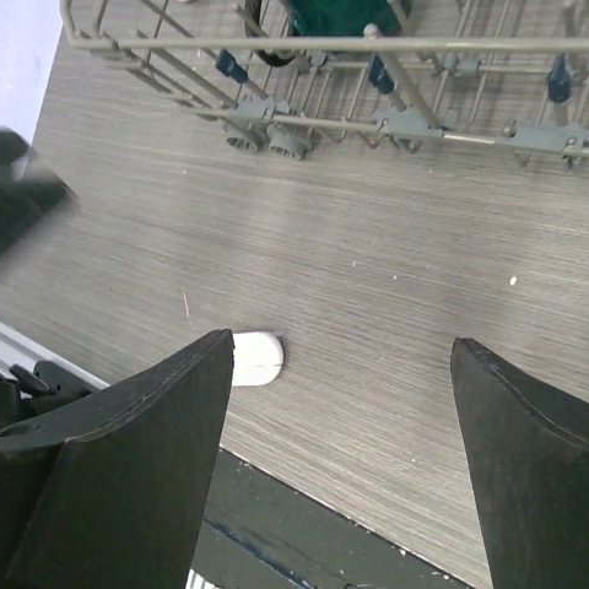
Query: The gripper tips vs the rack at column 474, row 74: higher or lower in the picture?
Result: In the picture, the gripper tips appear lower than the rack at column 474, row 74.
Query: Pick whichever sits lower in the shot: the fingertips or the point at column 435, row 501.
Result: The point at column 435, row 501 is lower in the shot.
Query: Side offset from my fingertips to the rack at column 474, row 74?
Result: 0.078 m to the right, more or less.
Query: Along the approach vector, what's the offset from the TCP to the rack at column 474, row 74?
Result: Approx. 0.207 m.
